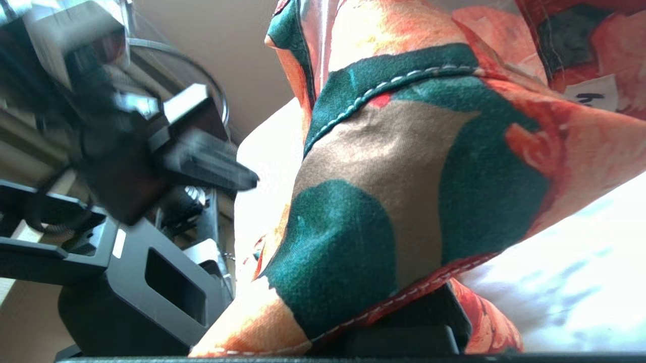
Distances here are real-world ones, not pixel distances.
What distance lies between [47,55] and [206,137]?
106 mm

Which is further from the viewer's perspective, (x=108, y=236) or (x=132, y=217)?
(x=108, y=236)

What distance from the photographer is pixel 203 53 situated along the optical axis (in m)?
1.396

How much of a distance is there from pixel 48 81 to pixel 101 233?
188 mm

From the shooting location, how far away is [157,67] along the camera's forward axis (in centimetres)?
126.7

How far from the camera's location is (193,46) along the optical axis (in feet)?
4.492

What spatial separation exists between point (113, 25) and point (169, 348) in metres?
0.353

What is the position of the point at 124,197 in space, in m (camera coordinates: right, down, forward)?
(-0.138, 0.010, 0.221)

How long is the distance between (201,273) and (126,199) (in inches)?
12.90

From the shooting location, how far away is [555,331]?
27.2 centimetres

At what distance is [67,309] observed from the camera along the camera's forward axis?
324 mm

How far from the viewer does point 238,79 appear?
150.6 cm

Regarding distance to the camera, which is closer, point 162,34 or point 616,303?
point 616,303

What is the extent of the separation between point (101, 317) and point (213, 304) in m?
0.192

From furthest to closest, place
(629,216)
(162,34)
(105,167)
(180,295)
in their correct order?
(162,34) > (180,295) > (629,216) > (105,167)

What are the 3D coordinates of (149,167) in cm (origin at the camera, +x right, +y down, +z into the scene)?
(-12.5, -1.2, 23.0)

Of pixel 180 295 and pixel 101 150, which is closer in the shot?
pixel 101 150

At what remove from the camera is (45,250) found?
0.989 ft

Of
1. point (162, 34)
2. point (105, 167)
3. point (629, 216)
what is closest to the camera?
point (105, 167)

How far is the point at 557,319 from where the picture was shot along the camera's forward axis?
276 mm

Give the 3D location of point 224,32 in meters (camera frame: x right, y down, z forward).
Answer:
(-0.434, -0.654, 1.392)

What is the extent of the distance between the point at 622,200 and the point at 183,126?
0.391 m

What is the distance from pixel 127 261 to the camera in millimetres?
368
